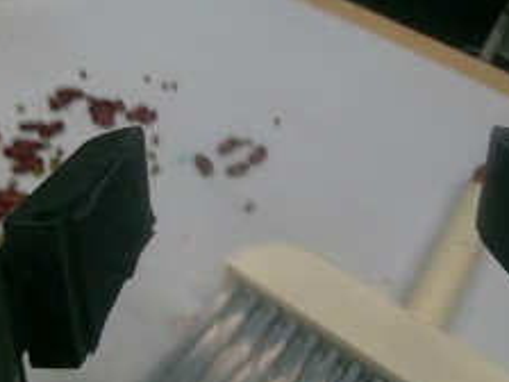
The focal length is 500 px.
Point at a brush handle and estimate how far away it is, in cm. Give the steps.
Pixel: (432, 299)
Opposite edges: (436, 244), (473, 262)
Size in the image = √((473 − 436)² + (262 − 244)²) = 41 px
Physical size ≈ 2.1 cm
Depth = focal length × physical size ÷ size in the image = 500 × 2.1 ÷ 41 = 25.6 cm
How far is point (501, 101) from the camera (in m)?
0.427
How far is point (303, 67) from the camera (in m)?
0.395
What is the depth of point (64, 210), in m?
0.068
